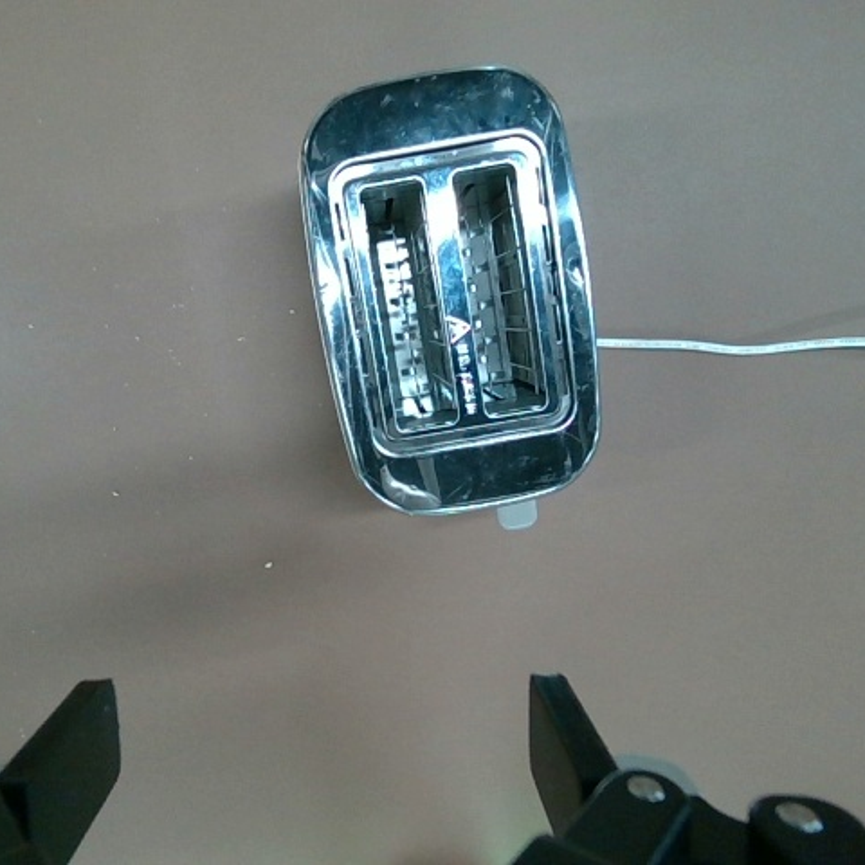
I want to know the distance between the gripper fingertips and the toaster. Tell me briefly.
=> The gap between the jaw tips and the toaster is about 273mm.
